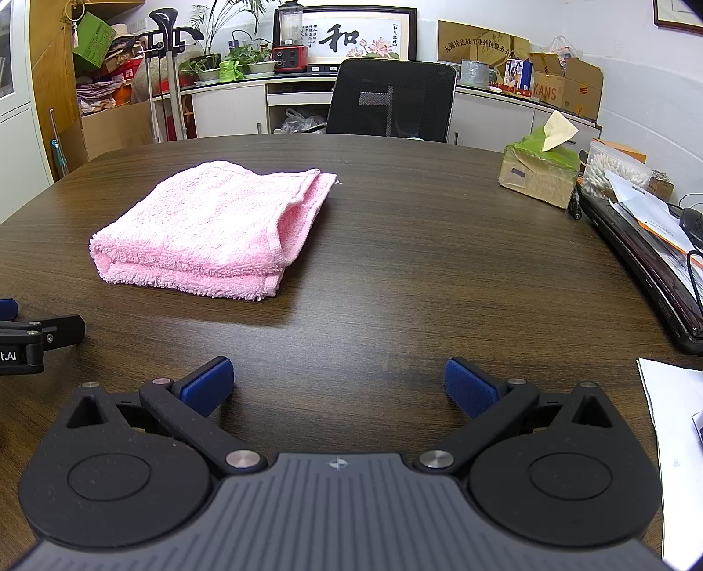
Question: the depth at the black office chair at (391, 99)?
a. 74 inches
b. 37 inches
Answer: b

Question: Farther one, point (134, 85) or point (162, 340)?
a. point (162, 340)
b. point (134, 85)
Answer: b

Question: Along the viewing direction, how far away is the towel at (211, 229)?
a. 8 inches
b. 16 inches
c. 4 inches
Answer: a

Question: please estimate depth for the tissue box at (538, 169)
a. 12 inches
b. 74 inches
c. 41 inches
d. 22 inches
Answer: a

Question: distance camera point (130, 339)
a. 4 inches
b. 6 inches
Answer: b

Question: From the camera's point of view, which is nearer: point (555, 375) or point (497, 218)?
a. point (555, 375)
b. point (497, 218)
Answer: a

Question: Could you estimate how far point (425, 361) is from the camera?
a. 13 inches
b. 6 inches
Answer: b

